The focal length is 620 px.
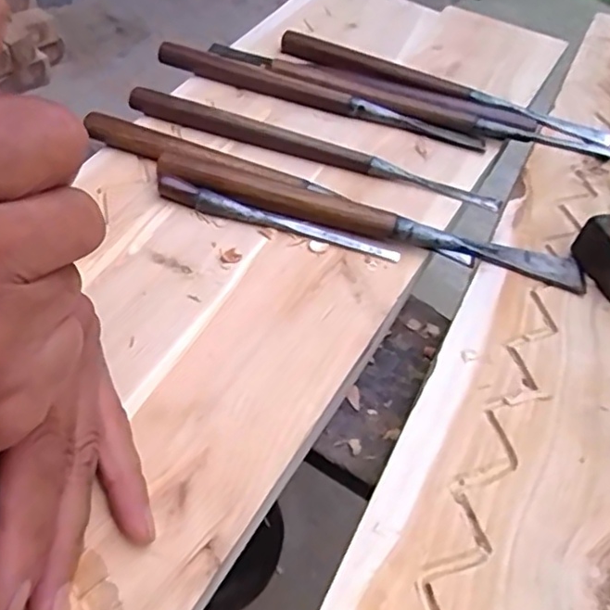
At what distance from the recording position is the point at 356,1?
0.610m

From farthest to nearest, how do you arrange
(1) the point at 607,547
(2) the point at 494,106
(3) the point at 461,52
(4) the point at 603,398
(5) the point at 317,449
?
(3) the point at 461,52 → (2) the point at 494,106 → (5) the point at 317,449 → (4) the point at 603,398 → (1) the point at 607,547

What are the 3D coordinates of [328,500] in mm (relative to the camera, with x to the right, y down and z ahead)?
(31, 284, 942)

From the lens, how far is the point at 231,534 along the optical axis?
9.74 inches

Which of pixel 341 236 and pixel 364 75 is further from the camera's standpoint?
pixel 364 75

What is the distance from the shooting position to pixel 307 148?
416mm

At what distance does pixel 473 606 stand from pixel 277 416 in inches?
4.06

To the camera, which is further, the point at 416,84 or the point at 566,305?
the point at 416,84

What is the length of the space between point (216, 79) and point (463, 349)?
11.25 inches

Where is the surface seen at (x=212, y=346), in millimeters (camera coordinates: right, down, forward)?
(-46, 20, 305)

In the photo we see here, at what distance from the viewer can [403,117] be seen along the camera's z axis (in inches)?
18.08

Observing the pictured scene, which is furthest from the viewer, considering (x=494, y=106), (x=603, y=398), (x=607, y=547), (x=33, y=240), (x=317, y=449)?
(x=494, y=106)

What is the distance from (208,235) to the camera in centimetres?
35.5

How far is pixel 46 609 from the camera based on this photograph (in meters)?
0.207

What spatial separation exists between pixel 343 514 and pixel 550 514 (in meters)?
0.695

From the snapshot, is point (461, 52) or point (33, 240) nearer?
point (33, 240)

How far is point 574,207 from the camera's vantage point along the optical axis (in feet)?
1.365

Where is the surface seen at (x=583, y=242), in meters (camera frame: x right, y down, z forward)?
(0.156, -0.036, 0.367)

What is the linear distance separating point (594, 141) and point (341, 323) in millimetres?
263

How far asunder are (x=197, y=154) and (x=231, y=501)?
213 millimetres

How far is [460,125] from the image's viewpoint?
465 mm

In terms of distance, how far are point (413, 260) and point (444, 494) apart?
14.5cm

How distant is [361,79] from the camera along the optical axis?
475 mm
